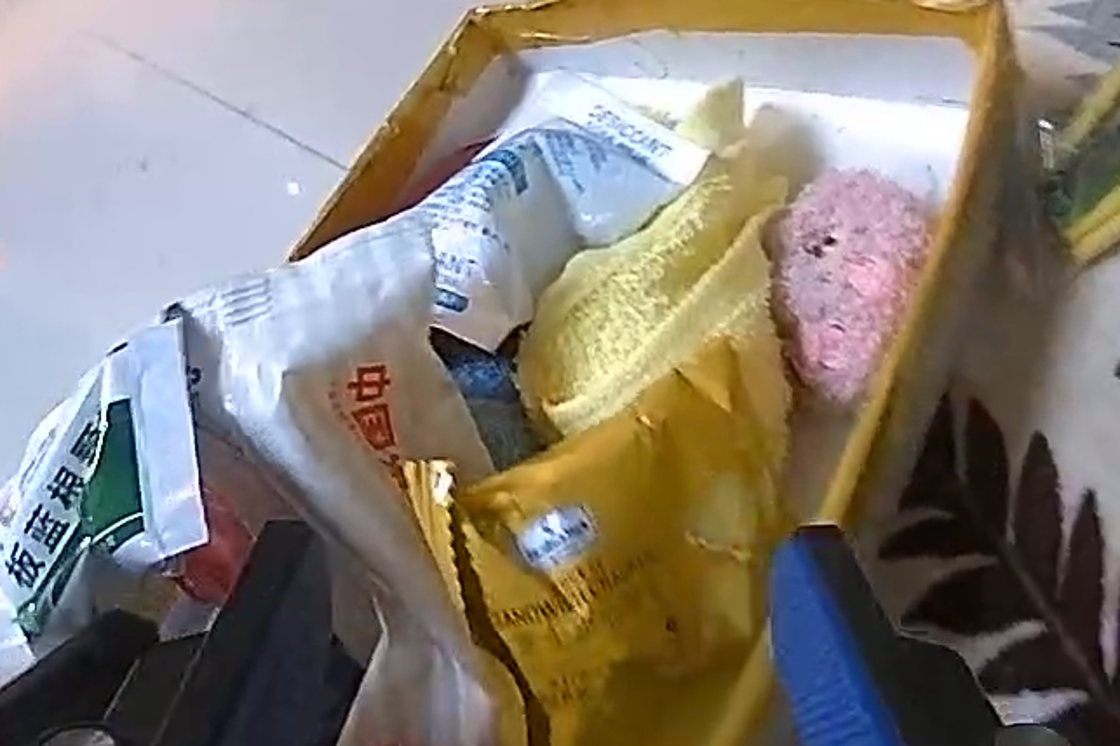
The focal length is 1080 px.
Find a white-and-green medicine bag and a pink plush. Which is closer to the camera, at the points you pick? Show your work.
White-and-green medicine bag: at (84, 499), depth: about 19.5 cm
Pink plush: at (842, 272), depth: about 22.6 cm
Comparison: 19.5 < 22.6
Answer: white-and-green medicine bag
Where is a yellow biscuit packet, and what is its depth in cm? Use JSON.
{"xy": [617, 553], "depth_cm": 17.6}
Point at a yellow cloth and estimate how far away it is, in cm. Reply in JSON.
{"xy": [650, 272], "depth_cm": 22.8}
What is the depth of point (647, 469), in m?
0.19
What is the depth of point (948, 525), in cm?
21.9
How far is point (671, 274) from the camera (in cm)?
22.8
